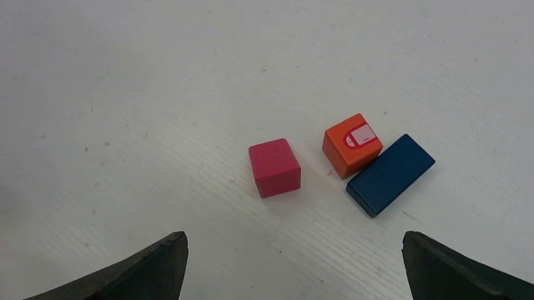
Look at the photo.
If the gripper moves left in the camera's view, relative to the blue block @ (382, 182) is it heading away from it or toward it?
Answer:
away from it
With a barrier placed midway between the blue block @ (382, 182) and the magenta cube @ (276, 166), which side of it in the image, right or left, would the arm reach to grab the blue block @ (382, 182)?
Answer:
right
